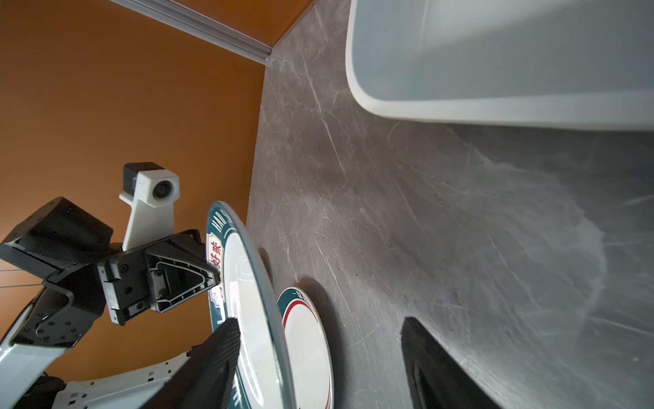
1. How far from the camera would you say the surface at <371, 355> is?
26.3 cm.
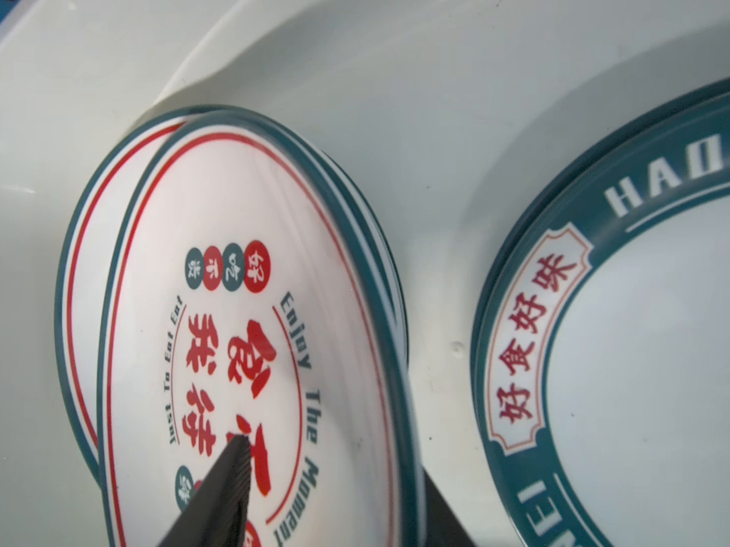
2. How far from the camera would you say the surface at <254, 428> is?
12.6 cm.
